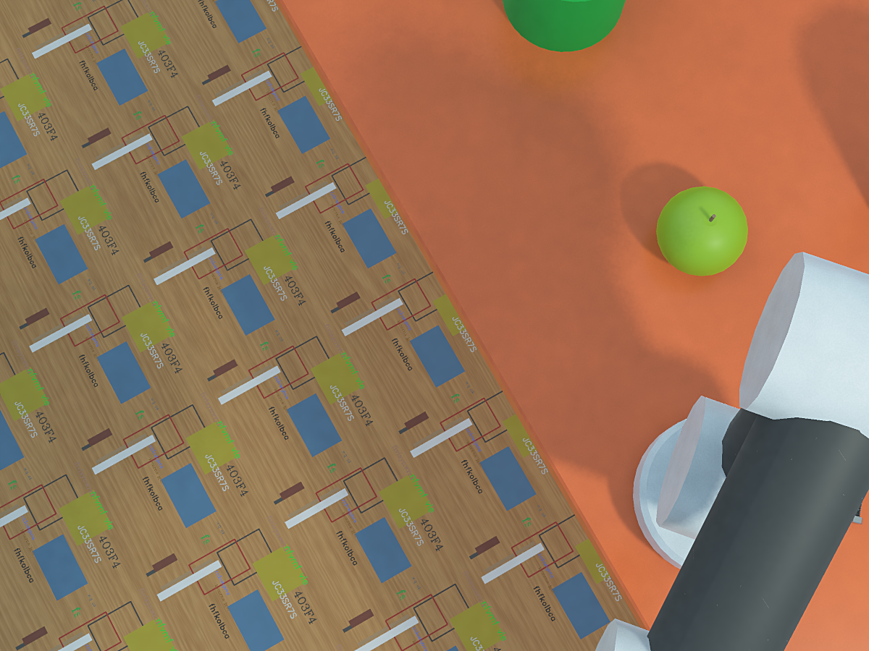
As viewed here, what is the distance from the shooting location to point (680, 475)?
0.74 meters

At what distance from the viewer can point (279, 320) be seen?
1.52 meters

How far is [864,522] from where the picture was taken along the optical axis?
859 millimetres

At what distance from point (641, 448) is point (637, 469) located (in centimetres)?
1.8

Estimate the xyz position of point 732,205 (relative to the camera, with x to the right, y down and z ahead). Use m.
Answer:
(0.202, -0.082, 0.850)

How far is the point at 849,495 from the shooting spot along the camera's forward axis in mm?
603

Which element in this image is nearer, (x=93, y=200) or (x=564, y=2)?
(x=564, y=2)

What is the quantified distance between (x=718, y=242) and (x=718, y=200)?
1.18 inches

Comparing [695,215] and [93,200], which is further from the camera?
[93,200]

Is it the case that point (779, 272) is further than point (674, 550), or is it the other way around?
point (779, 272)

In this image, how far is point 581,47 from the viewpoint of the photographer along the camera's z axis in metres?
0.92

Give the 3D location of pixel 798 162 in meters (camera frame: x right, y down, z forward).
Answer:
(0.264, -0.118, 0.909)

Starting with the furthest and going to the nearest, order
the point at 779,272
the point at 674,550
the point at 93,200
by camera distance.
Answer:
the point at 93,200
the point at 779,272
the point at 674,550

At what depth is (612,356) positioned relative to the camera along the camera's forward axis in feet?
2.89

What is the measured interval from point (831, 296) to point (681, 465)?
190mm

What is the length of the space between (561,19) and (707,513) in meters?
0.36

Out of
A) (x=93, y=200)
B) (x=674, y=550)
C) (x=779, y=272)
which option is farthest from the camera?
(x=93, y=200)

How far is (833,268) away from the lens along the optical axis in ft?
1.97

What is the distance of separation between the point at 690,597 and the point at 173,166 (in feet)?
3.57

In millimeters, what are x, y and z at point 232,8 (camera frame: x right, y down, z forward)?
(-258, -405, 1600)

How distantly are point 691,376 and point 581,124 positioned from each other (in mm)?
199

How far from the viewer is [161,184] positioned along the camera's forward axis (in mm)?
1556

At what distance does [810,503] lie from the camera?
60.1 centimetres
